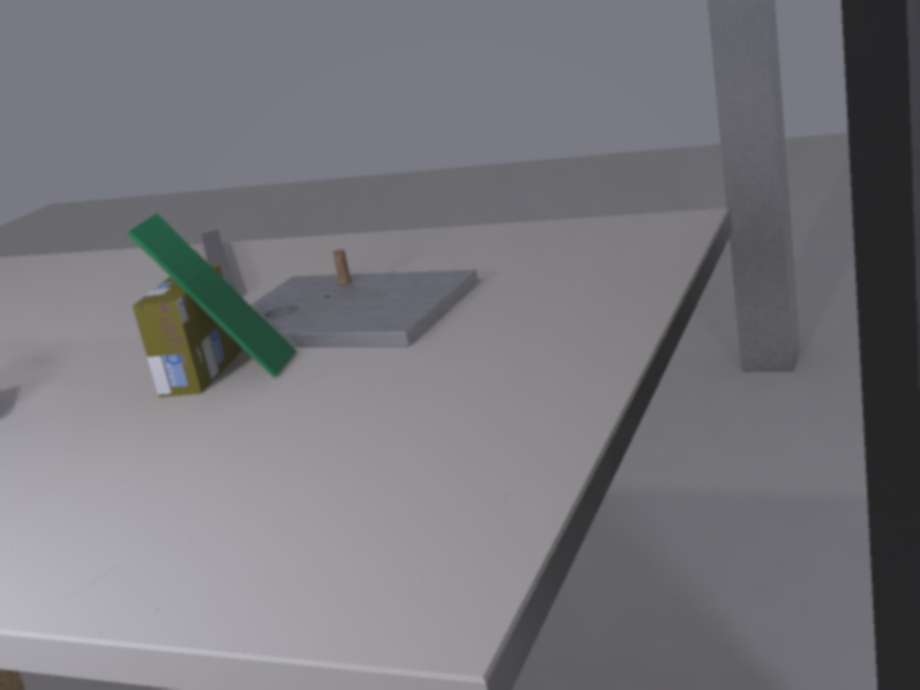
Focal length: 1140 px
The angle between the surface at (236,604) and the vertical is 90°.
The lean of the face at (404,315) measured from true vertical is 90°.
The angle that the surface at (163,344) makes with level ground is 90°.
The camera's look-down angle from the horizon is 21°.
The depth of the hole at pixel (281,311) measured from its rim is 0.4 centimetres.
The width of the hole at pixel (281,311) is 3.4 centimetres.
